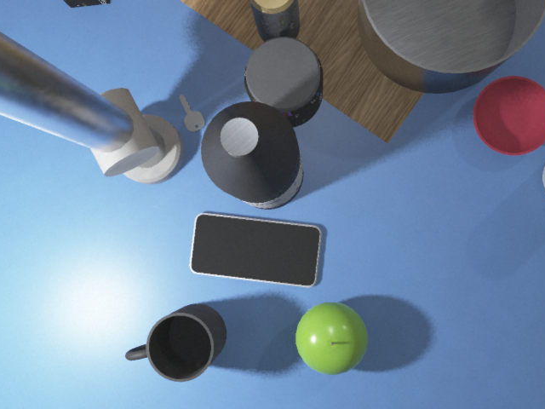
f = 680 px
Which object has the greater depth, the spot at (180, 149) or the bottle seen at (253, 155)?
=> the spot at (180, 149)
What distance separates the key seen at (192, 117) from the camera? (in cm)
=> 84.9 cm
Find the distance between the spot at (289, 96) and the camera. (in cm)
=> 73.9 cm
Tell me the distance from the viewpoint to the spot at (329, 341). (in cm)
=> 75.2 cm
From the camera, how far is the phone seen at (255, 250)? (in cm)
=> 83.1 cm
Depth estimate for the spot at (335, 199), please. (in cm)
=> 83.6 cm
